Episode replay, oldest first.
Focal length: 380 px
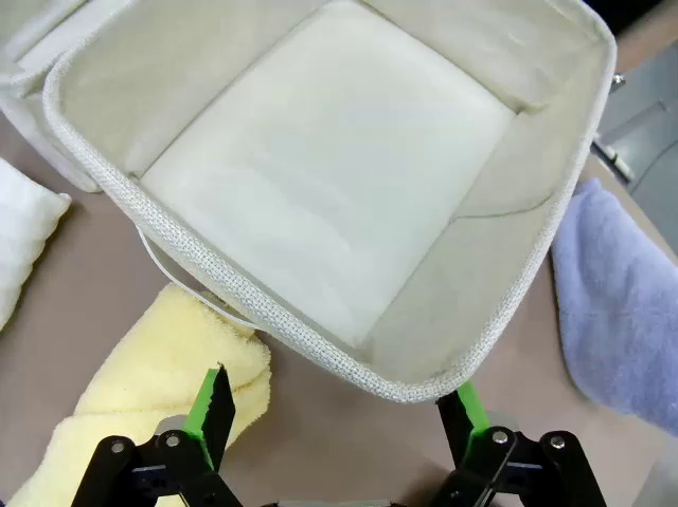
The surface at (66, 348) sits 0.219 metres from the camera.
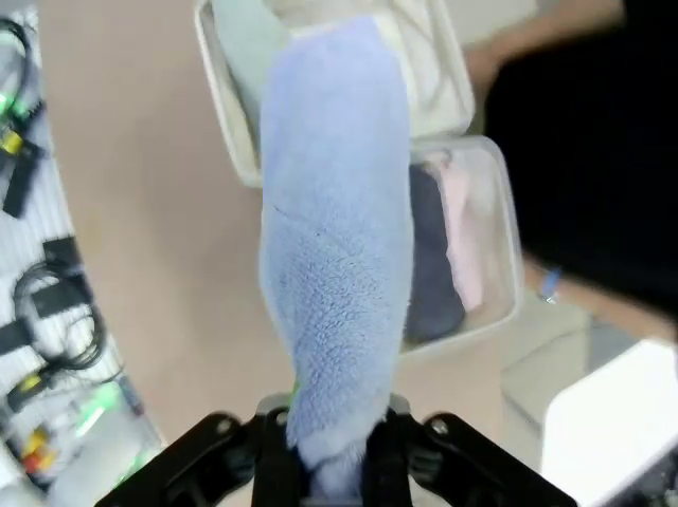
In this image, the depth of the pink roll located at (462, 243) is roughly 0.489 metres.
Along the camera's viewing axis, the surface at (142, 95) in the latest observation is 0.450 metres out.
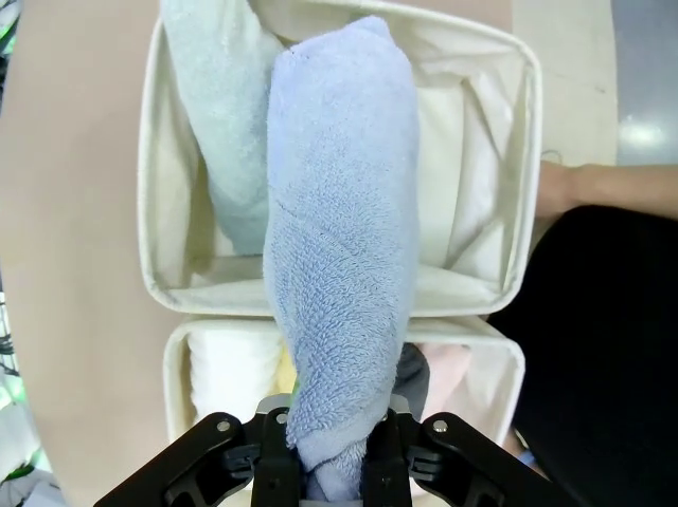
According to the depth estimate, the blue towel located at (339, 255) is 0.111 metres from the camera.
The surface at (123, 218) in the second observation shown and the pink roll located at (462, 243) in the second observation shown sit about 0.465 metres from each other.
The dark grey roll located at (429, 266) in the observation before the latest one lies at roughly 0.412 metres from the camera.
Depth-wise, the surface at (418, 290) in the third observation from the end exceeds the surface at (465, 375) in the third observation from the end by 0.120 metres.
